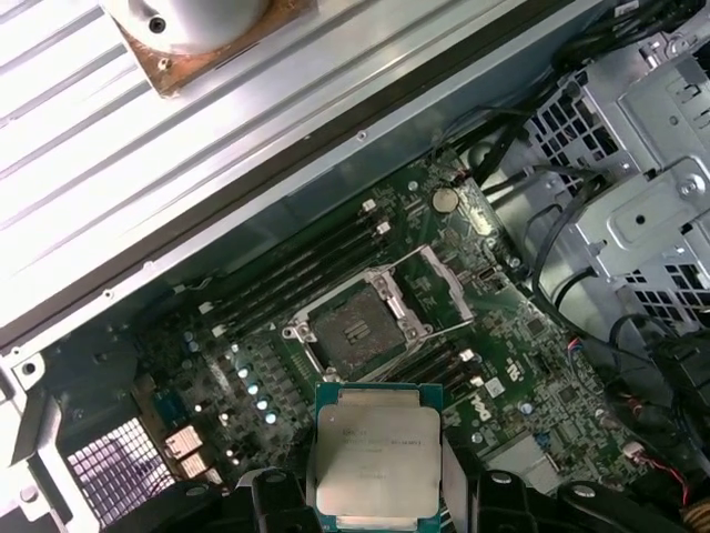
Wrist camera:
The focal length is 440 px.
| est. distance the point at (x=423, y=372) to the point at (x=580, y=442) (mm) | 137 |
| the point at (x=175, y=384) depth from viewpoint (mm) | 348 |
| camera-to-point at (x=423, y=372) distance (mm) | 342 |
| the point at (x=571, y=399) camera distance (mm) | 343 |
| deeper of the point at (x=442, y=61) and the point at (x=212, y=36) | point at (x=212, y=36) |
